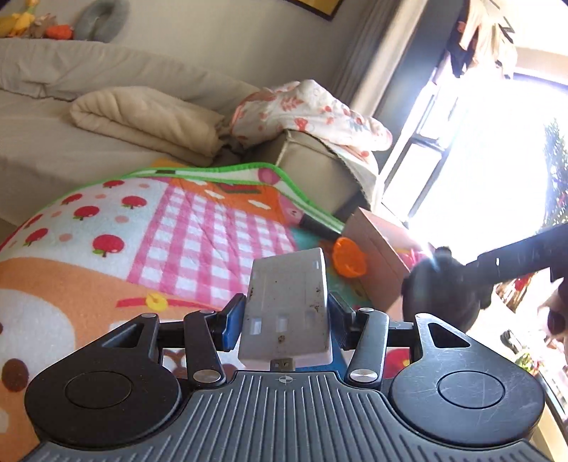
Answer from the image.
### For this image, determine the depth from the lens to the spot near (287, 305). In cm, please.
It's 12.2 cm away.

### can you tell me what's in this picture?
a black gripper has a pale blocky object between its fingers above a colorful patterned mat, with a light-colored sofa behind it and another dark gripper reaching in from the right.

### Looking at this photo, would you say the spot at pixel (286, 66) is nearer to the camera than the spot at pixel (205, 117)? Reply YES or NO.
NO

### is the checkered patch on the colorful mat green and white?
no, the checkered patch is pink and white.

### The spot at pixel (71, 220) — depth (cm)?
Approximately 20.2 cm.

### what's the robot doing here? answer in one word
grasping

